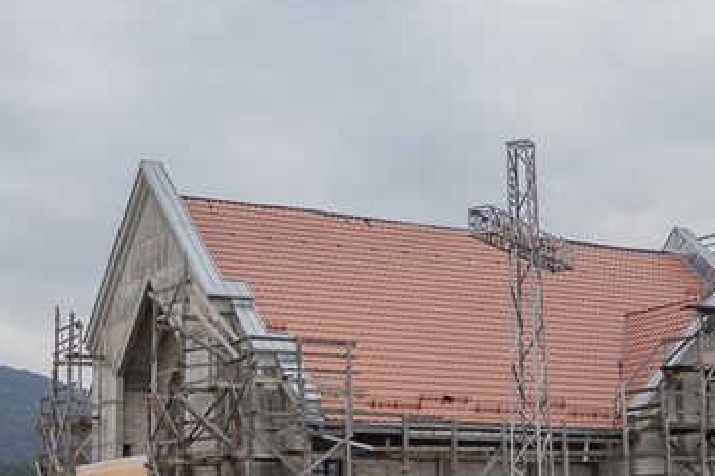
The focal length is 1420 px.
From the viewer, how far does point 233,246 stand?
95.6ft

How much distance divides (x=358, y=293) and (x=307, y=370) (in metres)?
3.78

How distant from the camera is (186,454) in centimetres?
2708

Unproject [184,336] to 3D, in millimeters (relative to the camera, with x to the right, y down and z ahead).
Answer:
(-3287, 1870, 26982)

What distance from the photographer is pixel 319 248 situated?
3052cm

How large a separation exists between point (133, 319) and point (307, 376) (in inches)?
229

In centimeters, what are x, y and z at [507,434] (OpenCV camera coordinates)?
(290, 378, 2720)

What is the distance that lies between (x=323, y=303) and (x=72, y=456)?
7.55 meters

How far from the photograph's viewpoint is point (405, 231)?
3242 centimetres

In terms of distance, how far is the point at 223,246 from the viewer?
1141 inches

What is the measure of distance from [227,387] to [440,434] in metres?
4.17

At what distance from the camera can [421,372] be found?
2817 cm

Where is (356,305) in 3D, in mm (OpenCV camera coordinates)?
(-20, 1388, 29135)

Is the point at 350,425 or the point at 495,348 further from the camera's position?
the point at 495,348

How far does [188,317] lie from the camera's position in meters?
27.5

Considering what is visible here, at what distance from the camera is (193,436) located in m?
26.9

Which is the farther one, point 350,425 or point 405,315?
point 405,315

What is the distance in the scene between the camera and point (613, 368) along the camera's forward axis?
3082 cm

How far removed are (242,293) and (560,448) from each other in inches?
284

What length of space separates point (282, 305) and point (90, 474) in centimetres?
537
